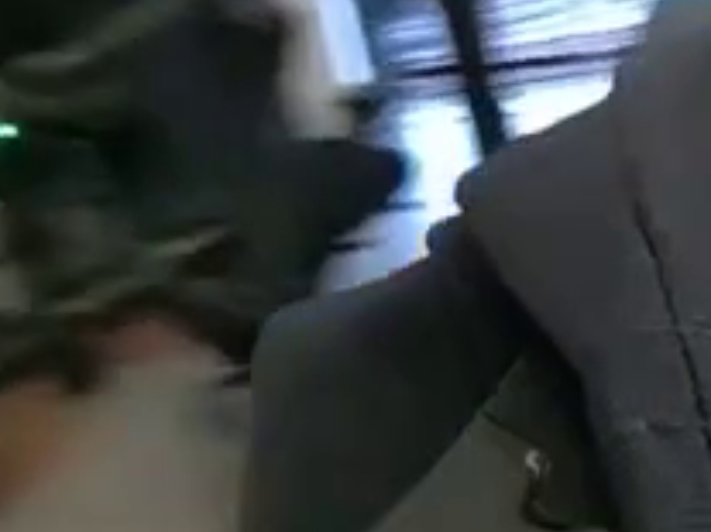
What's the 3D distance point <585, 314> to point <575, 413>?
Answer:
Somewhere around 12 millimetres.
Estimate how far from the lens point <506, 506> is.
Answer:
It's 66 millimetres away.
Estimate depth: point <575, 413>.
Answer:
77 millimetres from the camera.
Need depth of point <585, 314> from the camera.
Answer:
Looks like 86 millimetres.
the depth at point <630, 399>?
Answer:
Depth: 77 millimetres.
